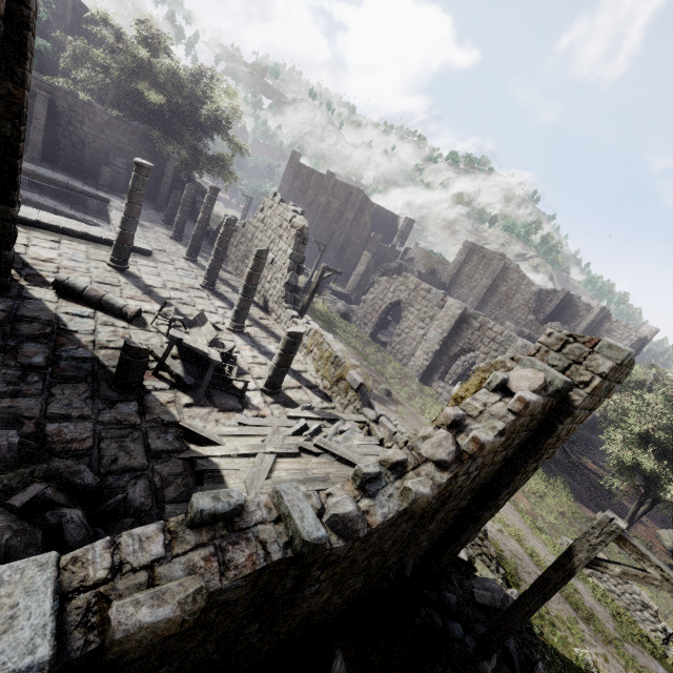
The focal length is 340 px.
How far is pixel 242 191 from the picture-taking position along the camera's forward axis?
75.0 metres

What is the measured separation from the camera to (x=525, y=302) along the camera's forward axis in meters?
37.6

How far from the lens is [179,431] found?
7.31 m

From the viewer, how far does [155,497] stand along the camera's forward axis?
5.77m

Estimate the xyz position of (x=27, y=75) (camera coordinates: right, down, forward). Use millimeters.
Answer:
(-6650, -5630, 7250)

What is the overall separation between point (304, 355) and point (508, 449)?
27.9 ft

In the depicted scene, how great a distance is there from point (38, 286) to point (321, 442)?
9.13 meters

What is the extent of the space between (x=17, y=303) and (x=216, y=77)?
2713 centimetres

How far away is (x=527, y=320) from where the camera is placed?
37250 millimetres

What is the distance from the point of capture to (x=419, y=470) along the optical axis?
5285mm

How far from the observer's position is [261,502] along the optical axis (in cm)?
396

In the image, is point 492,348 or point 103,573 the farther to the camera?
point 492,348

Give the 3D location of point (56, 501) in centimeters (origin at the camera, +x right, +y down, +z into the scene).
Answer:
(-386, 227, 464)

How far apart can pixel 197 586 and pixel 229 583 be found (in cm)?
32

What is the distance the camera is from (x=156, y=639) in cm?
294

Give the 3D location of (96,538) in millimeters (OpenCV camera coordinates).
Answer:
(-3283, 2766, 4598)

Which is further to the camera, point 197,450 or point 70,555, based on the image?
point 197,450

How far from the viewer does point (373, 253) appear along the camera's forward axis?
161 ft

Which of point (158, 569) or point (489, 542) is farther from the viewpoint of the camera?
point (489, 542)

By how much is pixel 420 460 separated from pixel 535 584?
3.00 meters

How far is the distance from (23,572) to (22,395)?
4.96 m

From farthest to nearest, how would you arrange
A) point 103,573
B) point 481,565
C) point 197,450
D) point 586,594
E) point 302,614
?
1. point 586,594
2. point 481,565
3. point 197,450
4. point 302,614
5. point 103,573

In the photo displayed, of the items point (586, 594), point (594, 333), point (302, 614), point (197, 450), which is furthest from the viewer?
point (594, 333)
